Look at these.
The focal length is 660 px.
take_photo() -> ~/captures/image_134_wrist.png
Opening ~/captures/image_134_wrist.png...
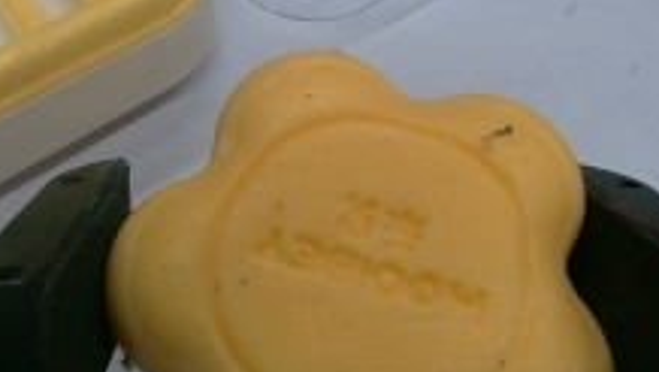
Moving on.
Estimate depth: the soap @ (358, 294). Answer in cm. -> 7.0
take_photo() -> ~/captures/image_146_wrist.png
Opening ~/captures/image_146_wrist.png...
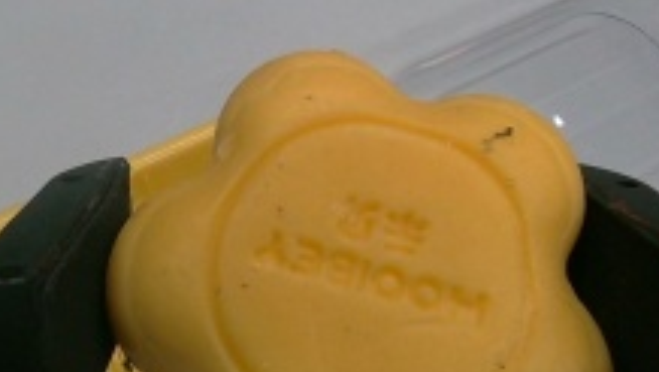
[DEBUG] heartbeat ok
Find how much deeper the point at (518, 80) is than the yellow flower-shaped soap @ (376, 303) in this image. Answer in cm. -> 18.2
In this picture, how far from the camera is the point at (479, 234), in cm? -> 7.3
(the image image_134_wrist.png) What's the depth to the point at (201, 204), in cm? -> 7.3
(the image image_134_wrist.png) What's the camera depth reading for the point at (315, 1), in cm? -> 16.9
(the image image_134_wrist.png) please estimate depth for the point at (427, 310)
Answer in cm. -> 7.0
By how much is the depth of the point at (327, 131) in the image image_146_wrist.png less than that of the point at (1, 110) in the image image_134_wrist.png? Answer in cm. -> 4.0
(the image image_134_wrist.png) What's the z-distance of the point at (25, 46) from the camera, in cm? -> 11.2
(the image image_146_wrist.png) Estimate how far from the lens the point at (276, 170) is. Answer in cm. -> 7.2
